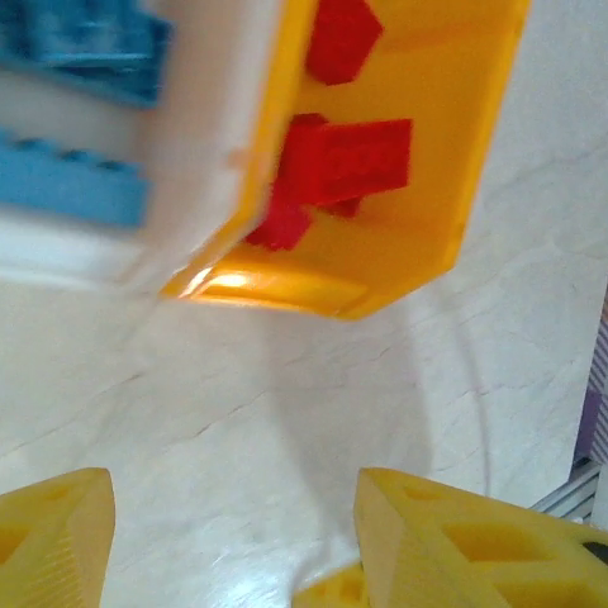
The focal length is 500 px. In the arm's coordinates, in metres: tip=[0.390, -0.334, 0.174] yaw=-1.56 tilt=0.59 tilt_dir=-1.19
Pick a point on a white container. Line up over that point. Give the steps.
White container: at (213, 152)
Where the gripper would land: (48, 315)
Gap right in the image ≈ 0.040 m
Gap up in the image ≈ 0.066 m
Image right, in the arm's axes = (cos(yaw), sin(yaw)) = (cos(-1.56), sin(-1.56)) = (0.011, -1.000)
Image up, in the arm's axes = (-sin(yaw), cos(yaw)) = (1.000, 0.011)
Move = gap right * image right + gap up * image up = 0.040 * (0.011, -1.000) + 0.066 * (1.000, 0.011) = (0.066, -0.039) m
New position = tip + move = (0.390, -0.334) + (0.066, -0.039) = (0.456, -0.373) m
Distance to move = sqrt(0.066^2 + (-0.039)^2) = 0.077 m
Already lined up (within 0.02 m)? 0.077 >= 0.02, so no
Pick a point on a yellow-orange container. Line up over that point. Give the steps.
Yellow-orange container: at (473, 89)
Where the gripper would land: (48, 315)
Gap right in the image ≈ 0.172 m
Gap up in the image ≈ 0.094 m
Image right, in the arm's axes = (cos(yaw), sin(yaw)) = (cos(-1.56), sin(-1.56)) = (0.011, -1.000)
Image up, in the arm's axes = (-sin(yaw), cos(yaw)) = (1.000, 0.011)
Move = gap right * image right + gap up * image up = 0.172 * (0.011, -1.000) + 0.094 * (1.000, 0.011) = (0.096, -0.171) m
New position = tip + move = (0.390, -0.334) + (0.096, -0.171) = (0.486, -0.505) m
Distance to move = sqrt(0.096^2 + (-0.171)^2) = 0.196 m
Already lined up (within 0.02 m)? 0.196 >= 0.02, so no
